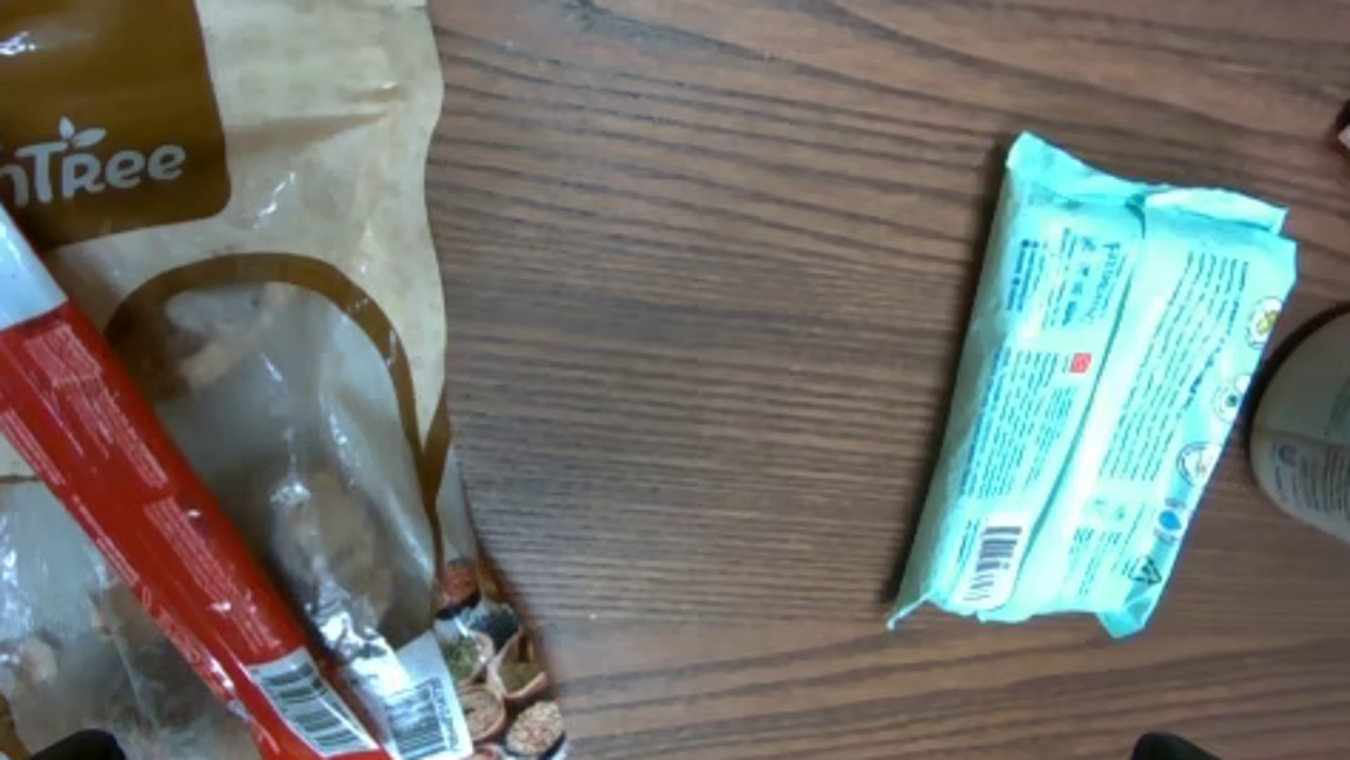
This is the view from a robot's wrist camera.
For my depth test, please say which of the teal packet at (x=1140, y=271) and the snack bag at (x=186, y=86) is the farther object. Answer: teal packet
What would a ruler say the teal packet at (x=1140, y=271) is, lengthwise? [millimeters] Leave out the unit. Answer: 116
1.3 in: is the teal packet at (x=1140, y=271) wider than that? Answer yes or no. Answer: Yes
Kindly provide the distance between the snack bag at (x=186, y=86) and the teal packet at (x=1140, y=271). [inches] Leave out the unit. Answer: 8.4
